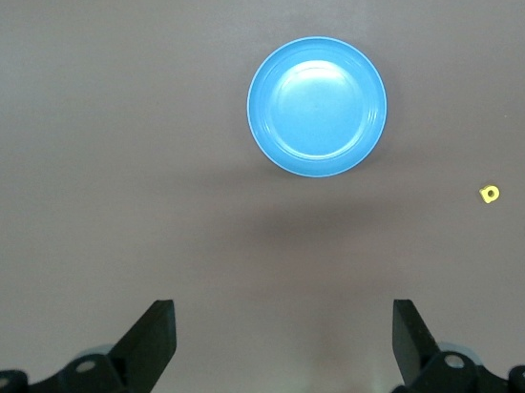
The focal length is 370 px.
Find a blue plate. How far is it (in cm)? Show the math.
Location: (317, 96)
Edges: (316, 36), (316, 176)
Span in pixels = 176 − 36 = 140 px
Real span ≈ 19.8 cm
Distance = focal length × real span / span in pixels = 370 × 19.8 / 140 = 52.3 cm
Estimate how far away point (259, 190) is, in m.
0.57
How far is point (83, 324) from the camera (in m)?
0.63
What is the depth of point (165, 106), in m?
0.55
